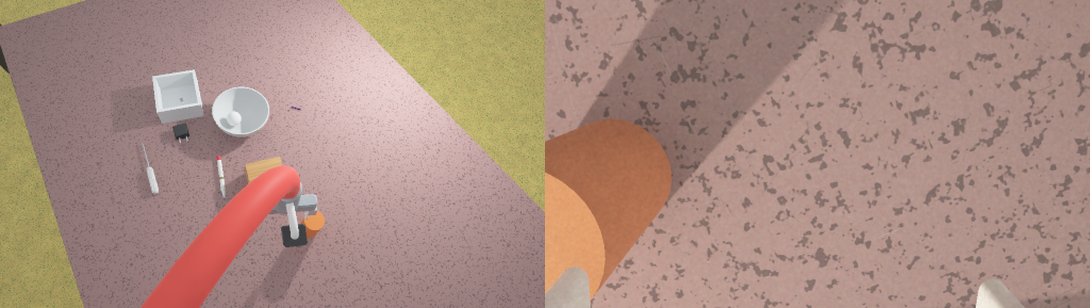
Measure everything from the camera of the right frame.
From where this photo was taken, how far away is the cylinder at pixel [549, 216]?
13.1 centimeters
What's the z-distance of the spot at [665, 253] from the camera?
22.0 centimeters
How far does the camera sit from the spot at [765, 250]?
22.1 centimeters
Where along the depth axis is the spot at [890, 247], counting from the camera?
22.4 centimeters
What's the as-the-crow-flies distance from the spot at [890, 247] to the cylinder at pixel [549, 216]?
13.7 centimeters
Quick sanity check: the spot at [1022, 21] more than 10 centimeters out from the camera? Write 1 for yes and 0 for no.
1
